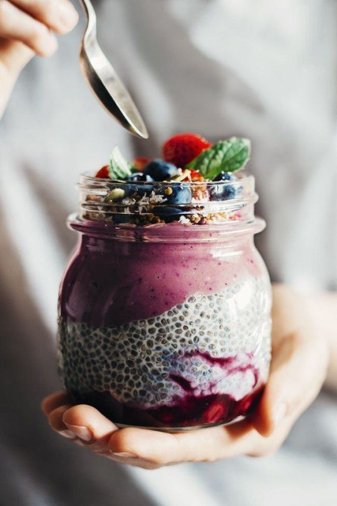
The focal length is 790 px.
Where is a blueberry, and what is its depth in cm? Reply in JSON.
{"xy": [160, 170], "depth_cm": 31.2}
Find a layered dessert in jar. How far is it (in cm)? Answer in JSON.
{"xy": [166, 290], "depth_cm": 29.3}
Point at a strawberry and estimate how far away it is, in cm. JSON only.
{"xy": [183, 149], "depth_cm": 34.2}
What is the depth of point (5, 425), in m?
0.449
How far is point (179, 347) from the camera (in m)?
0.296
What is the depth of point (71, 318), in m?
0.314
